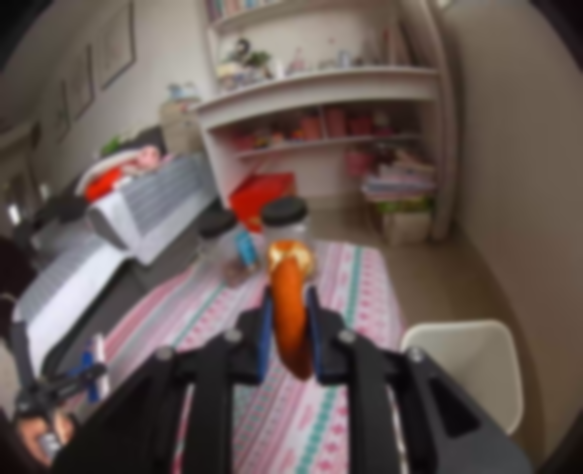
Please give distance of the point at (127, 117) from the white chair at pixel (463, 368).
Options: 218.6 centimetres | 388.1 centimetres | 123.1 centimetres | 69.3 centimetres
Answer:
218.6 centimetres
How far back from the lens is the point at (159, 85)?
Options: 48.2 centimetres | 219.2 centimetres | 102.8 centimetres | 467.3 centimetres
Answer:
102.8 centimetres
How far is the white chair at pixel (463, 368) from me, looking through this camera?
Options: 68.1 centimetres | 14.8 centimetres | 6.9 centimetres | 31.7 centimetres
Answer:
31.7 centimetres
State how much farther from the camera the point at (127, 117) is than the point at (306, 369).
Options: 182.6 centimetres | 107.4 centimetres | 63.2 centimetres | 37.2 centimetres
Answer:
107.4 centimetres
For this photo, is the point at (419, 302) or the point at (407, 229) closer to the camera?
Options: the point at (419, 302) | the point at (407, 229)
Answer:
the point at (419, 302)
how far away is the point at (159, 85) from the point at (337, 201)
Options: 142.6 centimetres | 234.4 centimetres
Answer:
142.6 centimetres
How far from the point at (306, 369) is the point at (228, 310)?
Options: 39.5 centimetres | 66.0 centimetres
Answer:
39.5 centimetres
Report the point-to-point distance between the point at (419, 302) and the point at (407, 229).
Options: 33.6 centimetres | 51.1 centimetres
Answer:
33.6 centimetres
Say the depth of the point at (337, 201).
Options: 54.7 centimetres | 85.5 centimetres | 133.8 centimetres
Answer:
133.8 centimetres
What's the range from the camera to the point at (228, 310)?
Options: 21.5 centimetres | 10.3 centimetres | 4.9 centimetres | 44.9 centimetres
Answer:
44.9 centimetres
